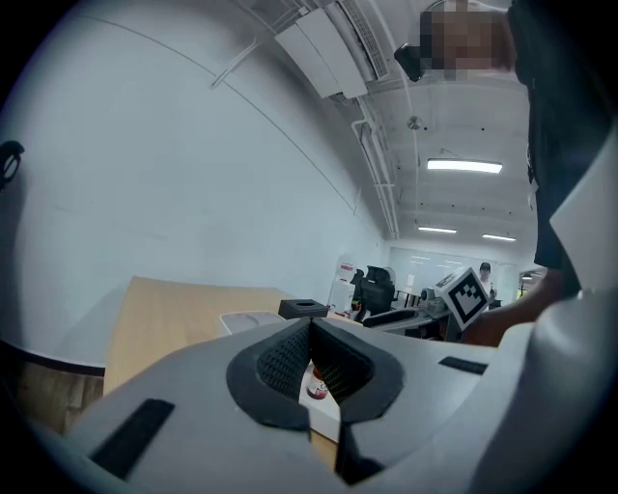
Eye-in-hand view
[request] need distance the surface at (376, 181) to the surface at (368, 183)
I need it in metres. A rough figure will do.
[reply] 0.84 metres
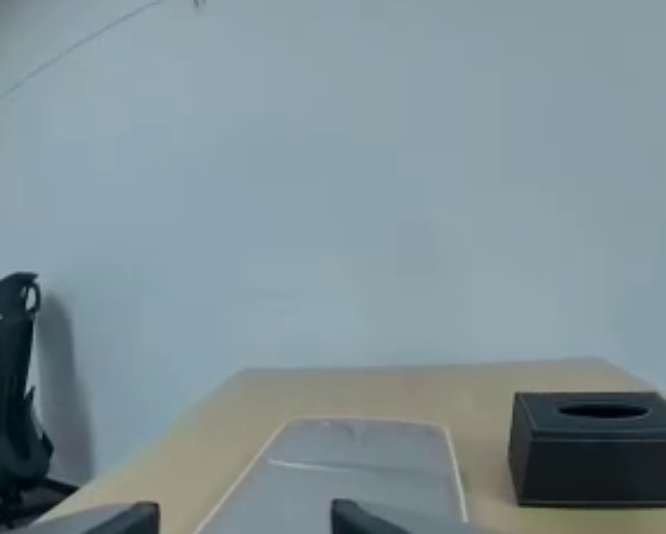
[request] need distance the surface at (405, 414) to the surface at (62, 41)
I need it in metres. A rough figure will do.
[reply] 1.90 metres
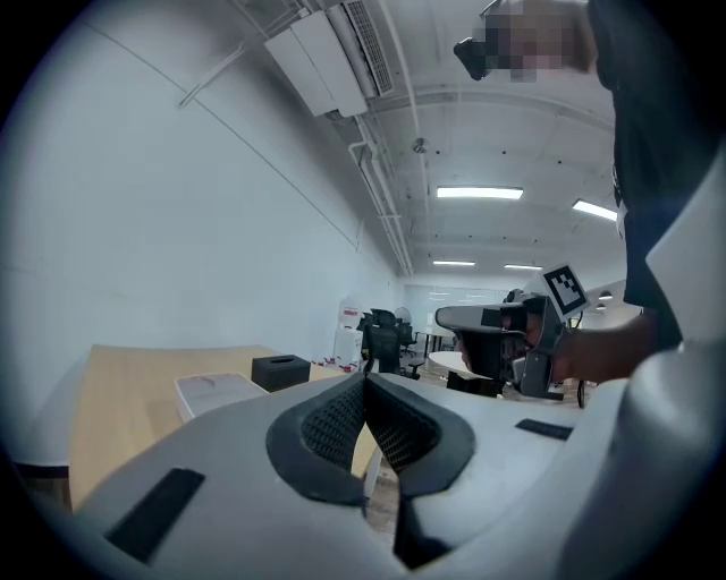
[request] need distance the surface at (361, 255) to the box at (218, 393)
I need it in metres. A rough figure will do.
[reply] 2.73 metres
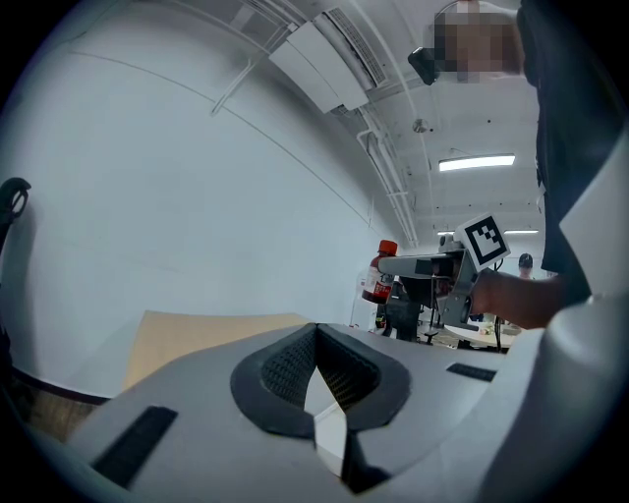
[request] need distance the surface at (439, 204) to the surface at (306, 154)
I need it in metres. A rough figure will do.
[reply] 4.45 metres
